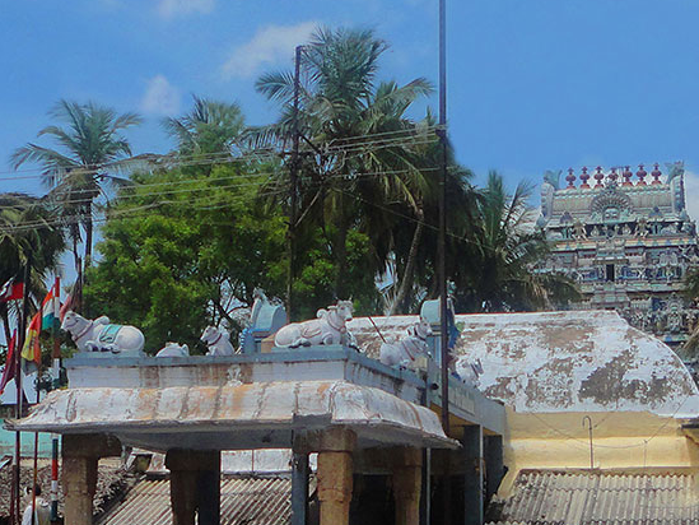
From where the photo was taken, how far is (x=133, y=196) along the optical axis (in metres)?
36.0

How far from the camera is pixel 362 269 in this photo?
36.0 meters

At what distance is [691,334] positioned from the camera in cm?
3895

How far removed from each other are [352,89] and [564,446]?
15.3 m

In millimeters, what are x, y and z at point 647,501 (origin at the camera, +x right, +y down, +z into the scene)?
(5024, 4026, 21788)

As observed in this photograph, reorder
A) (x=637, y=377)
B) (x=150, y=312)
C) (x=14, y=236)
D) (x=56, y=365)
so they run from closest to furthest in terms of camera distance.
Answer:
(x=56, y=365) → (x=637, y=377) → (x=150, y=312) → (x=14, y=236)

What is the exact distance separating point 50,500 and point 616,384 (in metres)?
10.3

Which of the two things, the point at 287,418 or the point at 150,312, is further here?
the point at 150,312

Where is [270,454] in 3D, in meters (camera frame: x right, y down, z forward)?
(-1.53, 3.72, 25.32)

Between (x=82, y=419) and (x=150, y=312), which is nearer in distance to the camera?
(x=82, y=419)

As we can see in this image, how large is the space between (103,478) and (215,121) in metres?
16.7

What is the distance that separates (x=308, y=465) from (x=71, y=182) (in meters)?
19.9

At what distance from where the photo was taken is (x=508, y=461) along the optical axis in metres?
24.0

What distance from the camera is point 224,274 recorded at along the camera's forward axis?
3473 centimetres

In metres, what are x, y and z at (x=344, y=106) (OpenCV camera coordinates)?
(-0.14, -4.21, 35.07)

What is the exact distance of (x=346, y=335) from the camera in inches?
586

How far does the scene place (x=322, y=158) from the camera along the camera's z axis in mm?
33930

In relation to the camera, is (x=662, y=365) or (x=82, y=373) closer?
(x=82, y=373)

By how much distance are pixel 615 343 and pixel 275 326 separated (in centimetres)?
1029

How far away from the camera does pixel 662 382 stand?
77.9 ft

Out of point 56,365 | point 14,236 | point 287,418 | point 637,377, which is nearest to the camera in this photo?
point 287,418

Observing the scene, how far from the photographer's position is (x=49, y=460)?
2692cm

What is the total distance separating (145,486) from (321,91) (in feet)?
48.1
